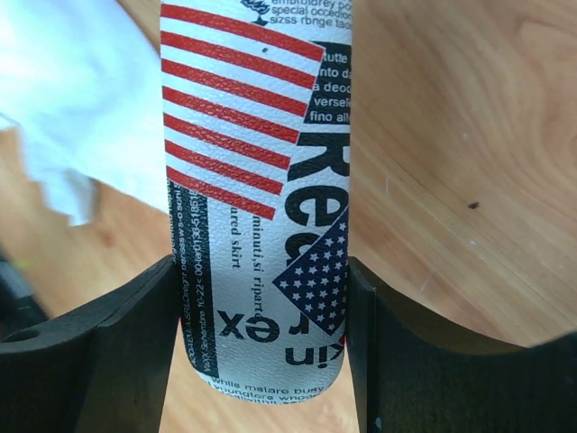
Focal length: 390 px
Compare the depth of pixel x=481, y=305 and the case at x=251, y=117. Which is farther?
pixel x=481, y=305
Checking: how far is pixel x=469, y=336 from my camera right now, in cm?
7.7
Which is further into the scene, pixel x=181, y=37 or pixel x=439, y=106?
pixel x=439, y=106
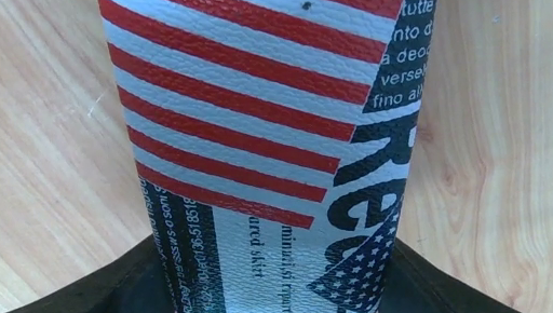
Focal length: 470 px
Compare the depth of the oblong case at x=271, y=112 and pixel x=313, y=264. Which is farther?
pixel x=313, y=264
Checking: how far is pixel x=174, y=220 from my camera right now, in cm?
10.1
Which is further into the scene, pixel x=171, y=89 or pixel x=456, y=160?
pixel x=456, y=160
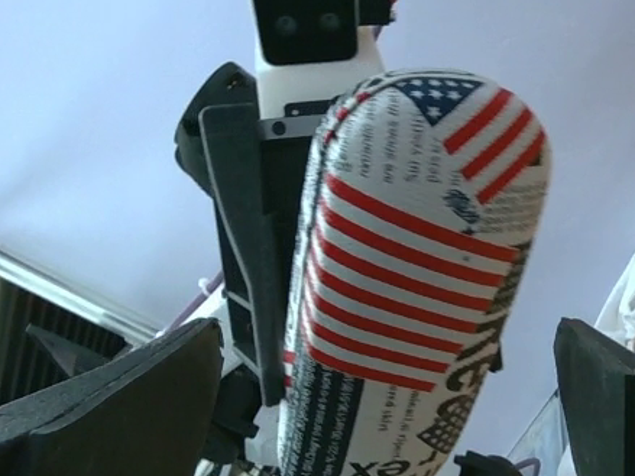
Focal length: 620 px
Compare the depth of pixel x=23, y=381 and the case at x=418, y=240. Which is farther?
pixel x=23, y=381
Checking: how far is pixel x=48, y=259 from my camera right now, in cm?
102.8
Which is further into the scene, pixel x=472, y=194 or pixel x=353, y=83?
pixel x=353, y=83
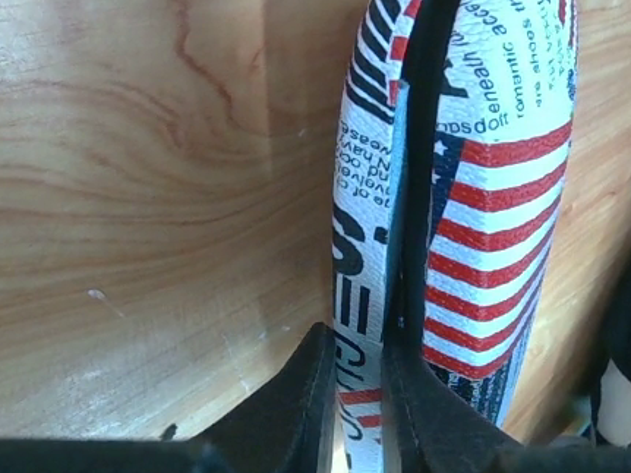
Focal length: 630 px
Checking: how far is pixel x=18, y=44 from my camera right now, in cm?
9.0
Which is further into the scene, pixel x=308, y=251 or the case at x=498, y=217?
pixel x=308, y=251
